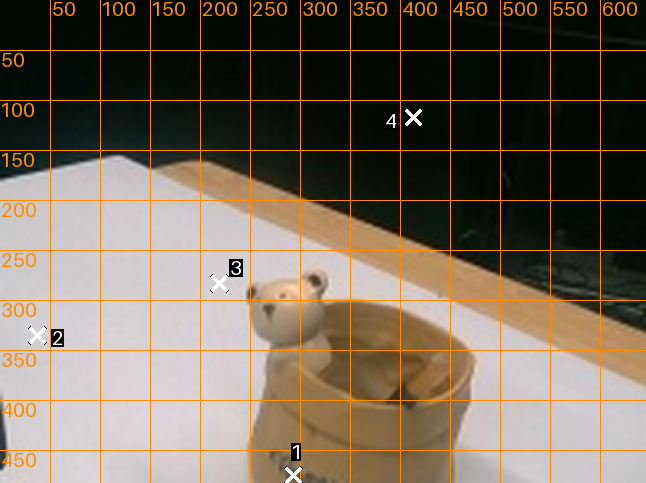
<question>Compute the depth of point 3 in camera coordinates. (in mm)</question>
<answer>479 mm</answer>
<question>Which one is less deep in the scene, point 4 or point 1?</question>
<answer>point 1</answer>
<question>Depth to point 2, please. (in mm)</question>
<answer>401 mm</answer>
